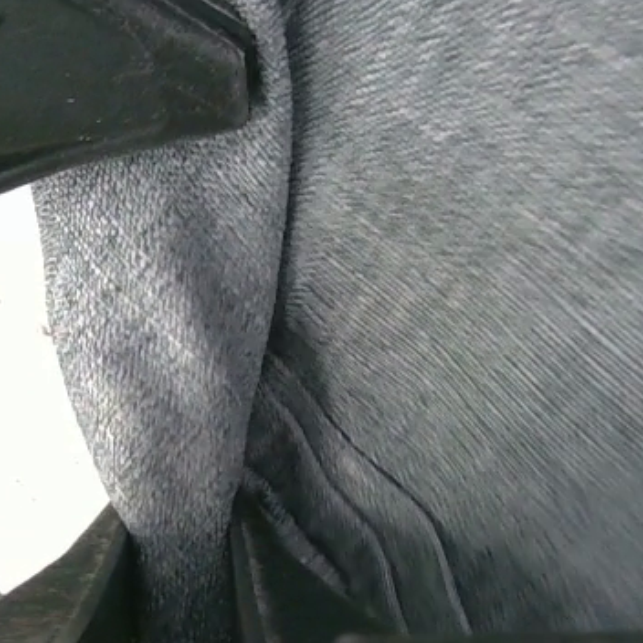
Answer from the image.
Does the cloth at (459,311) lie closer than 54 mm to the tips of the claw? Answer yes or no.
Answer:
no
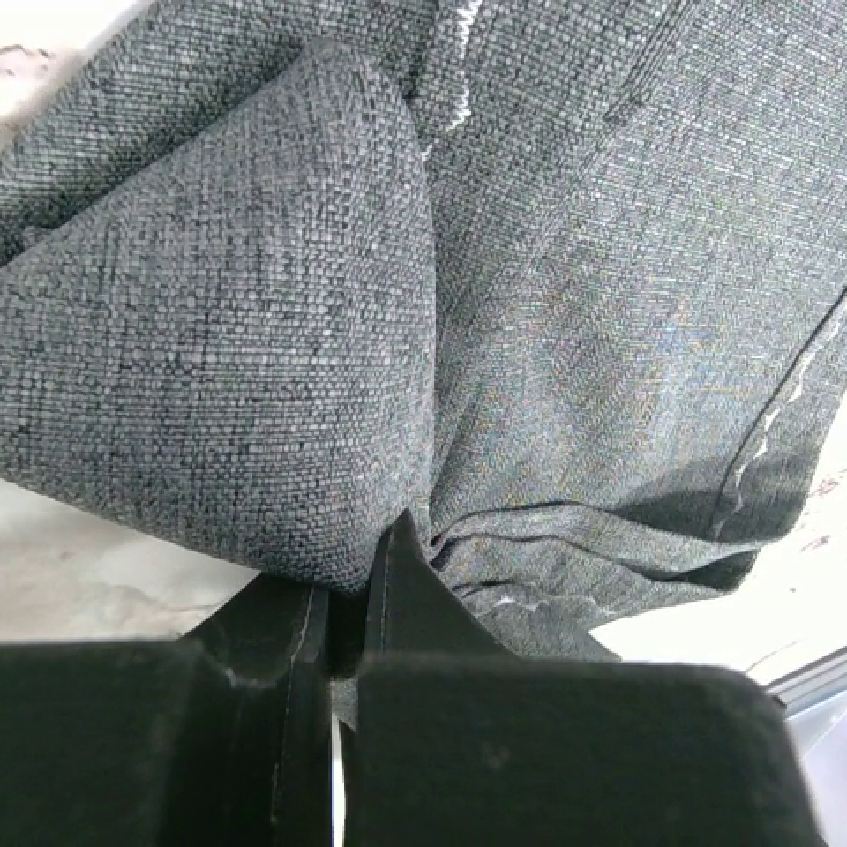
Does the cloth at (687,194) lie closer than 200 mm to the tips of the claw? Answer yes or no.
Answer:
yes
